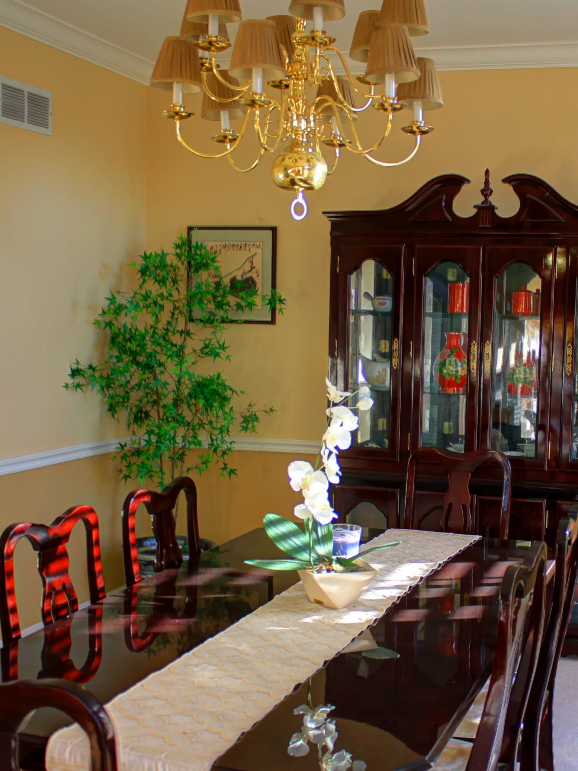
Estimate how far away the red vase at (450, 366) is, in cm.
388.3
